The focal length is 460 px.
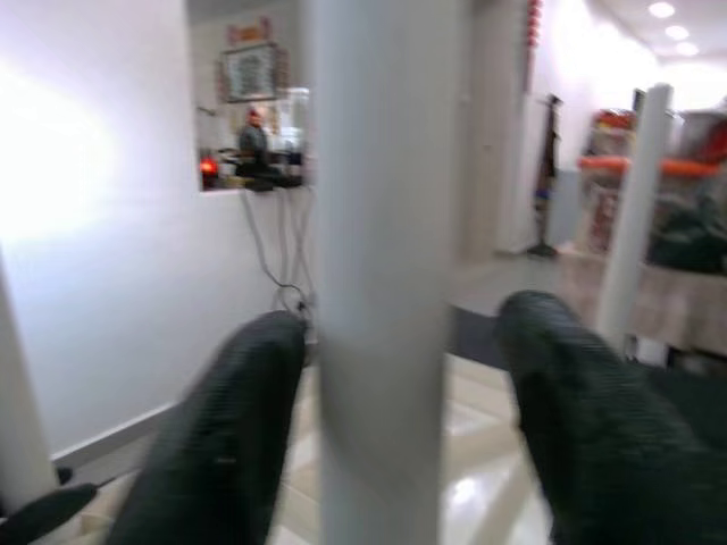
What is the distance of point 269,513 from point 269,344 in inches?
1.06

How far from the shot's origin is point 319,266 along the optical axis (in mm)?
93

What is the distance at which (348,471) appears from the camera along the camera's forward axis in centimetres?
9.4

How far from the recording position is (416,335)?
8.8cm

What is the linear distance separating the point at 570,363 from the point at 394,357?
32 millimetres

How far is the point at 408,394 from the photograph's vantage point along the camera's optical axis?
9.0cm

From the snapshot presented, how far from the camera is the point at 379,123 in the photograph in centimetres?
7.9

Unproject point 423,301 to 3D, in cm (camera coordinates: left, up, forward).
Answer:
(-1.2, -0.7, 8.7)

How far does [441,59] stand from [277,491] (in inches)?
3.10

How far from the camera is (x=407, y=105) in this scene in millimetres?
78

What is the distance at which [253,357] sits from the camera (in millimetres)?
77

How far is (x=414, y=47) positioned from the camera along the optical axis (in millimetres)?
77

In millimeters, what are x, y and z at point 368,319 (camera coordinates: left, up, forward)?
(-2, -10, 88)

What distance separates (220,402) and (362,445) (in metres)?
0.036

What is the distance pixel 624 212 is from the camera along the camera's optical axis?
489 millimetres

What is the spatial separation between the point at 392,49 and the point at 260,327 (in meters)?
0.054

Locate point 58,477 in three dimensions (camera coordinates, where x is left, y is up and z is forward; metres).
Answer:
(0.270, -0.190, 0.411)

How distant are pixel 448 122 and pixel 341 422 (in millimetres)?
63
